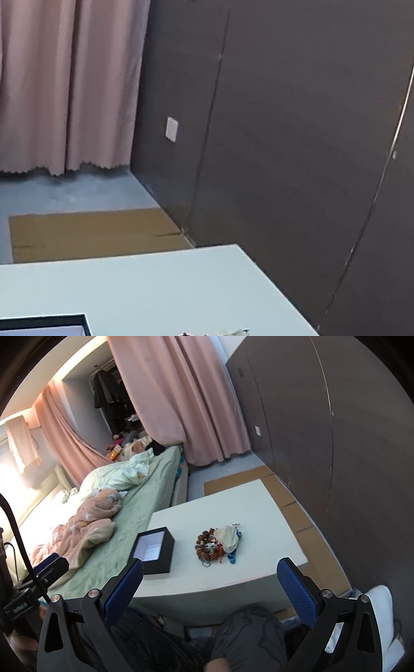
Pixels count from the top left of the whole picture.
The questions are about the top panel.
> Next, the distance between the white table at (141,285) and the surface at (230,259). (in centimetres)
Just about 16.9 centimetres.
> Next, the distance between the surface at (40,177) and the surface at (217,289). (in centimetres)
Just about 155.4 centimetres.
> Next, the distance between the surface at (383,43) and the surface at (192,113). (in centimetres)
Just about 86.5 centimetres.
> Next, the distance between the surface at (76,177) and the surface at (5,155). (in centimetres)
Just about 40.3 centimetres.
